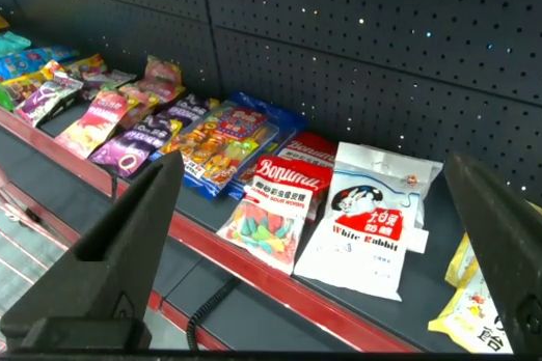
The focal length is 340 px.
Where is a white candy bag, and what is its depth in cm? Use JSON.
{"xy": [367, 231], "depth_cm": 46.3}
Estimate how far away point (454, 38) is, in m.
0.445
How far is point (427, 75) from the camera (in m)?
0.491
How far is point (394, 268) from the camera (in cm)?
44.0
